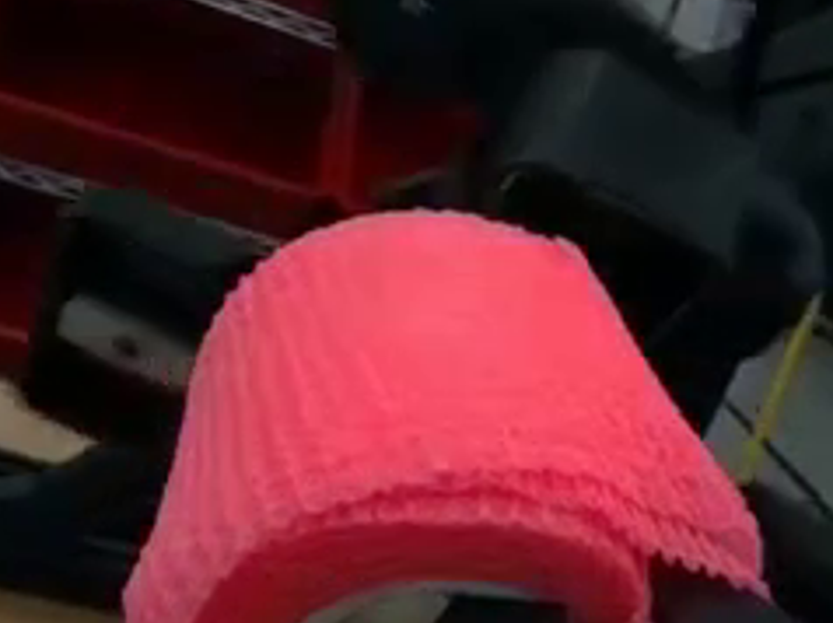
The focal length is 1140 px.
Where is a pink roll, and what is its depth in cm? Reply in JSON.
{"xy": [442, 446], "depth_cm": 8.7}
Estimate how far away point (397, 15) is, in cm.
27.3
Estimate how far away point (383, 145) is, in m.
1.854
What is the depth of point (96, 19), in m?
1.718
